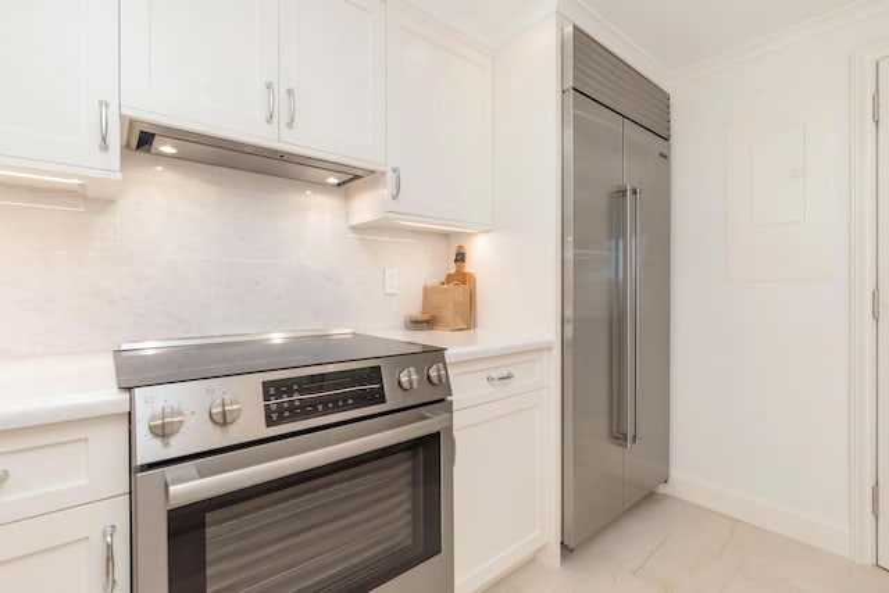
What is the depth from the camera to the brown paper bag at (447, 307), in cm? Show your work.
Opposite edges: (421, 307), (472, 307)
Physical size across the line of sight ≈ 23.5 cm
Size in pixels = 472 − 421 = 51 px
Focal length ≈ 440 px
Depth = focal length × physical size / size in pixels = 440 × 23.5 / 51 = 202.7 cm
